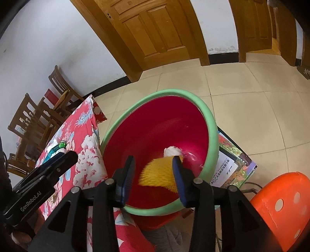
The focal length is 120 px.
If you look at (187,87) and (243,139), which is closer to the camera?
(243,139)

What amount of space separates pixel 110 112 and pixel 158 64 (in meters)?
0.856

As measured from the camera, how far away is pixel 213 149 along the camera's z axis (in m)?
0.139

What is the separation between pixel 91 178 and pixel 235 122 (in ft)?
2.661

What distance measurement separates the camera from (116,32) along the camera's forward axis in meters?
1.024

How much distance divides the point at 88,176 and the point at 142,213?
12.4 cm

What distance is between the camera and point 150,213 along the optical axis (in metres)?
0.137

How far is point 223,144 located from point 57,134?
667mm

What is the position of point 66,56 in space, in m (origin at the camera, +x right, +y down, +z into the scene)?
(-1.248, -1.017, 1.112)

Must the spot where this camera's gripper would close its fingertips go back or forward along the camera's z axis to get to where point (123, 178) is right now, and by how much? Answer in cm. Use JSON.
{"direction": "back", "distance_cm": 4.6}

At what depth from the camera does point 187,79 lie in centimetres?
106.6

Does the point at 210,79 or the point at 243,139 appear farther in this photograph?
the point at 210,79

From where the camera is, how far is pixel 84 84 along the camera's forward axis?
157.1cm

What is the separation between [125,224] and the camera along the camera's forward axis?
12.1 cm

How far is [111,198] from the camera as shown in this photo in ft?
0.215

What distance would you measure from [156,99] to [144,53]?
1345mm

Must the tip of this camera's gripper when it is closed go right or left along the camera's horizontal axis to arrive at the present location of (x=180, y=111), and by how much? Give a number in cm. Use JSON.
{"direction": "right", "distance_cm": 5.9}

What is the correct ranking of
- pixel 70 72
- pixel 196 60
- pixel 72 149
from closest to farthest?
pixel 72 149 → pixel 196 60 → pixel 70 72

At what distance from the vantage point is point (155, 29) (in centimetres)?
98.6

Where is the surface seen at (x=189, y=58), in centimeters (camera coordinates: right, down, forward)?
(43.5, -85.2, 122.6)

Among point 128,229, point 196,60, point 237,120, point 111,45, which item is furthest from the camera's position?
point 196,60

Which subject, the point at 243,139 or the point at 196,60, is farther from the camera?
the point at 196,60

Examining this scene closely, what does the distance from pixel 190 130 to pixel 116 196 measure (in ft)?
0.948

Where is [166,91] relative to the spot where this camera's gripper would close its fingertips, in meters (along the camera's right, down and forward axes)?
(0.025, -0.114, 0.112)

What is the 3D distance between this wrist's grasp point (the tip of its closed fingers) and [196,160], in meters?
0.294

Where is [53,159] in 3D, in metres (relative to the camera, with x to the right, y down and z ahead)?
(-0.166, 0.050, 0.141)

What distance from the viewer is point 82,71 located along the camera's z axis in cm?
136.1
